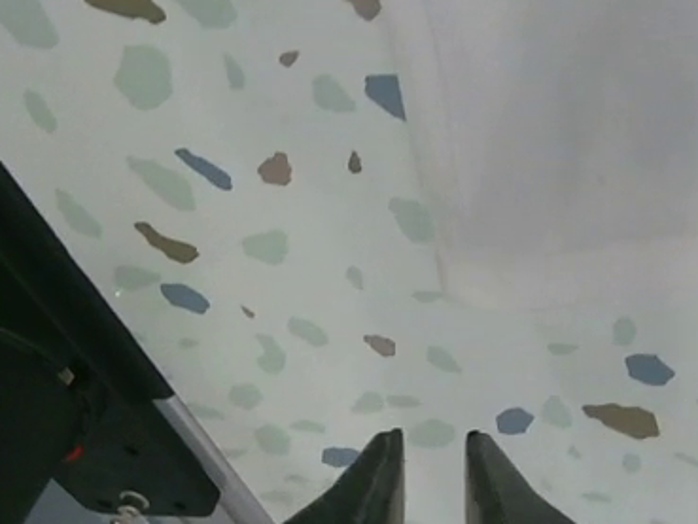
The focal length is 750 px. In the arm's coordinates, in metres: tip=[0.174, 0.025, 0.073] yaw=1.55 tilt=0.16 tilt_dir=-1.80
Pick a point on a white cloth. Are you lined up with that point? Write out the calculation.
White cloth: at (670, 86)
Spot straight below the gripper: (476, 227)
Gap right in the picture ≈ 0.040 m
Gap up in the picture ≈ 0.044 m
Picture right, in the arm's axes = (cos(yaw), sin(yaw)) = (cos(1.55), sin(1.55)) = (0.021, 1.000)
Picture up, in the arm's axes = (-sin(yaw), cos(yaw)) = (-1.000, 0.021)
Move = gap right × picture right + gap up × picture up = 0.040 × (0.021, 1.000) + 0.044 × (-1.000, 0.021) = (-0.043, 0.041) m
Goal = tip + move = (0.174, 0.025) + (-0.043, 0.041) = (0.131, 0.066) m
Distance to move = √((-0.043)² + 0.041²) = 0.059 m
Lined up (within 0.02 m)? 0.059 ≥ 0.02, so no
